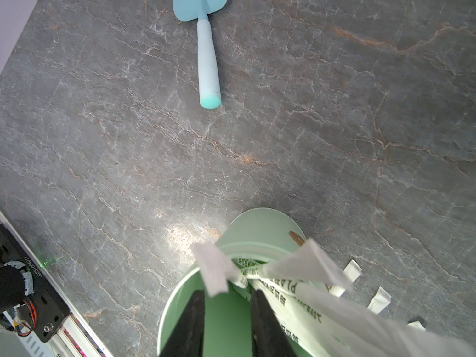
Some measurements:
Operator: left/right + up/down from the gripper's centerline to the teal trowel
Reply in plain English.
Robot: 0.049 m to the left and 0.148 m up, then it's aligned.
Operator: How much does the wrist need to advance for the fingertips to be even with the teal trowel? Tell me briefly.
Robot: Something like 0.267 m.
